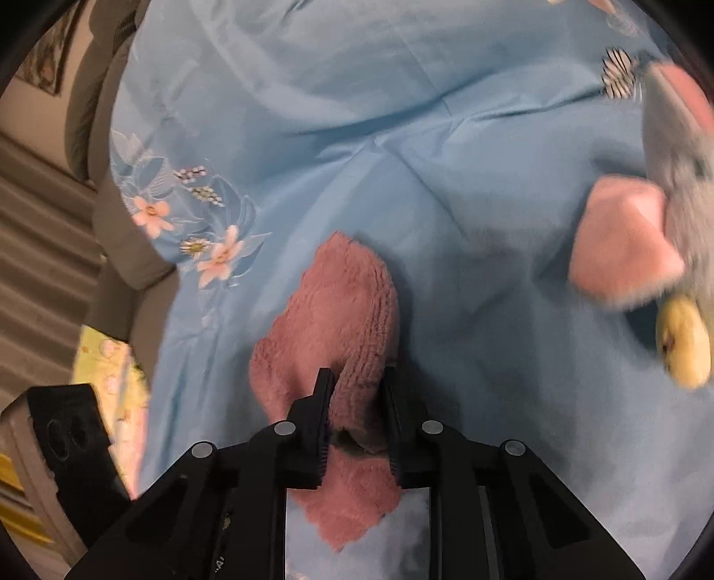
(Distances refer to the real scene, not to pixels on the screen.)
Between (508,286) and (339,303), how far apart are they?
0.082 metres

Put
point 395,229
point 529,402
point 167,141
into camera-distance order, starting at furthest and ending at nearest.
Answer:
point 167,141
point 395,229
point 529,402

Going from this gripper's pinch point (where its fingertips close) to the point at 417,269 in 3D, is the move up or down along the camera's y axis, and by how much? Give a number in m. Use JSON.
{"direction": "up", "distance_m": 0.055}

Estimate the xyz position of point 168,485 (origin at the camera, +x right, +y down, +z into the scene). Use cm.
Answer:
(-5.0, 4.9, 4.9)

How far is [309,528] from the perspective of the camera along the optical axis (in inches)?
4.49

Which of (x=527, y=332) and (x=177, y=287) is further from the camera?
(x=177, y=287)

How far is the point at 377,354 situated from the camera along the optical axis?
0.110 meters

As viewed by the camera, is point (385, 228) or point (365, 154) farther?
point (365, 154)

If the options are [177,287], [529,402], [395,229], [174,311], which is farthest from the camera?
[177,287]

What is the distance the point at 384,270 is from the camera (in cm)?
13.5

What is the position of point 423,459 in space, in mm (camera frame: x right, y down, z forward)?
(20, 44, 68)

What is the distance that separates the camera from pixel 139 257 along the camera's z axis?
50.7cm

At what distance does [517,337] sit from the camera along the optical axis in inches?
3.83

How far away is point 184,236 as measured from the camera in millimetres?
387

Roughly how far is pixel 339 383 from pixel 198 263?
1.325 feet

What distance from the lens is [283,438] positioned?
0.071 meters

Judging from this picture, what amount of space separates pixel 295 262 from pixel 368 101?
0.148 metres

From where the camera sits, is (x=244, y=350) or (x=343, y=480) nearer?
(x=343, y=480)

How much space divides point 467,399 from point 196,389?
28.1 centimetres

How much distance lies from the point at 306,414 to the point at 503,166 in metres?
0.166

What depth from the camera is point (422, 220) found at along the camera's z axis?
155 mm

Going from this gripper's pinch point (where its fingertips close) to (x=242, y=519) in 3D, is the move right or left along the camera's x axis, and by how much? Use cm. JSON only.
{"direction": "left", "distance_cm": 2.6}

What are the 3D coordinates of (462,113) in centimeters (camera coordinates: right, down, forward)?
(8.5, -15.0, 16.6)

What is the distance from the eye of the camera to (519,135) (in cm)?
13.3

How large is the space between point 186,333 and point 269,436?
337 mm

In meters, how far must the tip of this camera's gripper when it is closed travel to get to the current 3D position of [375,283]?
0.048

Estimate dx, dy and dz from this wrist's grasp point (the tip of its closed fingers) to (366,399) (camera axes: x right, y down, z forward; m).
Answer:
(0.003, 0.000, -0.030)
